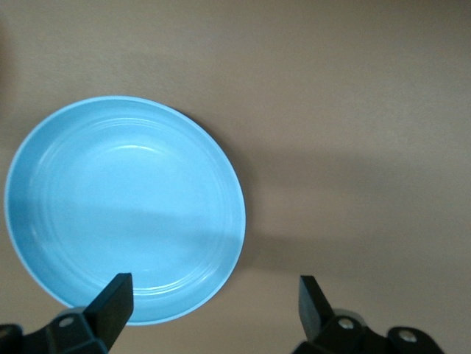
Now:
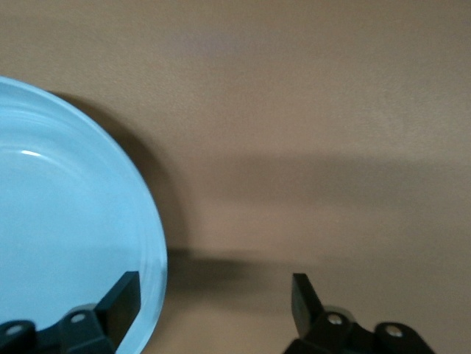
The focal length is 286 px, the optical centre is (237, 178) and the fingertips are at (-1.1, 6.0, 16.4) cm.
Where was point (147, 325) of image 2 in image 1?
[221, 279]
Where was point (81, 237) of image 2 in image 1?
[178, 209]
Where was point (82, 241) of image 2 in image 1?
[179, 212]
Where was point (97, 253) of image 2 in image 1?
[189, 222]
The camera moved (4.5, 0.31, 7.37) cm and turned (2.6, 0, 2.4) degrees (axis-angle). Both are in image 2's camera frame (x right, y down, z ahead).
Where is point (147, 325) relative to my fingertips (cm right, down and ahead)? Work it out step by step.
In image 1: (221, 279)
Lens distortion: small
With the camera's turn undone = (221, 279) rotated by (-2.6, 0, -2.4) degrees = (225, 294)
Disparity in x = 225 - 147 = 78 px
Pixels from centre = 225 - 237 = -12 px
Depth = (focal length * move right - pixels from centre * move ahead) / disparity = (286 * 4.5 - (-12) * 7.37) / 78 = (1287 - (-88.44)) / 78 = 1375.44 / 78 = 17.6 cm
Right of the camera = (x - centre x) * depth / focal length = (147 - 237) * 17.6 / 286 = -5.5 cm
Down from the camera = (y - centre y) * depth / focal length = (325 - 178) * 17.6 / 286 = 9.0 cm
Offset = (right, down, depth) - fingertips = (-5.5, 9.0, 17.6) - (-1.1, 6.0, 16.4) = (-4.4, 3.0, 1.2) cm
Between the fingers? no
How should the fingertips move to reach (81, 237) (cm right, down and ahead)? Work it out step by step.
In image 1: (178, 209)
Lens distortion: small
With the camera's turn undone = (178, 209) rotated by (-2.6, 0, -2.4) degrees = (179, 225)
Disparity in x = 179 - 81 = 98 px
Pixels from centre = 179 - 237 = -58 px
Depth = (focal length * move right - pixels from centre * move ahead) / disparity = (286 * 4.5 - (-58) * 7.37) / 98 = (1287 - (-427.46)) / 98 = 1714.46 / 98 = 17.5 cm
Right of the camera = (x - centre x) * depth / focal length = (81 - 237) * 17.5 / 286 = -9.5 cm
Down from the camera = (y - centre y) * depth / focal length = (237 - 178) * 17.5 / 286 = 3.6 cm
Offset = (right, down, depth) - fingertips = (-9.5, 3.6, 17.5) - (-1.1, 6.0, 16.4) = (-8.4, -2.4, 1.1) cm
Between the fingers? no
